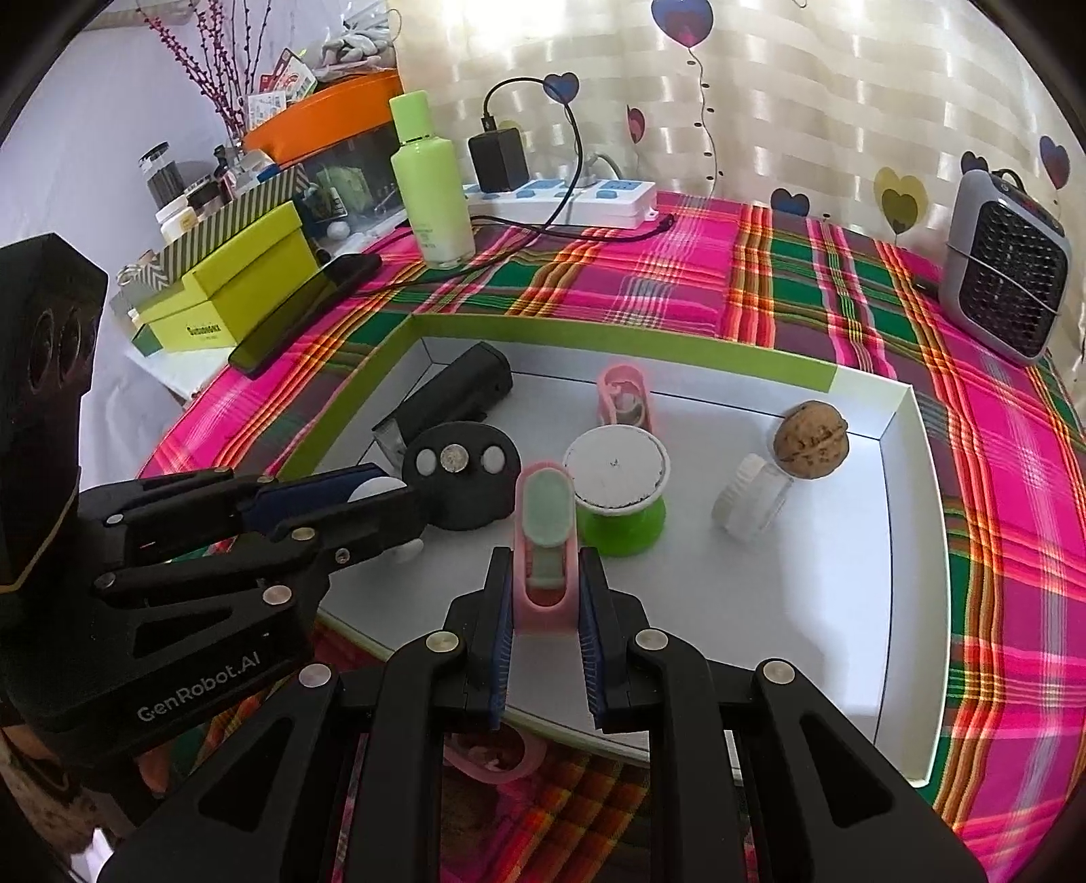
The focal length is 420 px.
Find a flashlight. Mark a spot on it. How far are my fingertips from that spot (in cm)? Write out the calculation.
Where the fingertips would meet: pixel (543, 570), depth ≈ 12.9 cm
Flashlight: pixel (455, 398), depth ≈ 16.9 cm
Ahead = object depth − fingertip depth = 16.9 − 12.9 = 4.0 cm
Right of the fingertips ≈ -3.6 cm
Down from the fingertips ≈ -6.0 cm
Total distance = √(ahead² + right² + down²) = √(4.0² + (-3.6)² + (-6.0)²) = 8.1 cm
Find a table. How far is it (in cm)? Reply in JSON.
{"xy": [780, 286], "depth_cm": 23.1}
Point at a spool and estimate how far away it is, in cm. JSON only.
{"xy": [618, 490], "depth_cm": 12.1}
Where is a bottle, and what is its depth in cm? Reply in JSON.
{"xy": [430, 183], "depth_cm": 25.7}
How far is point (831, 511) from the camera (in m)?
0.132
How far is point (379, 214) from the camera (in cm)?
47.0
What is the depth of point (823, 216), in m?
0.314
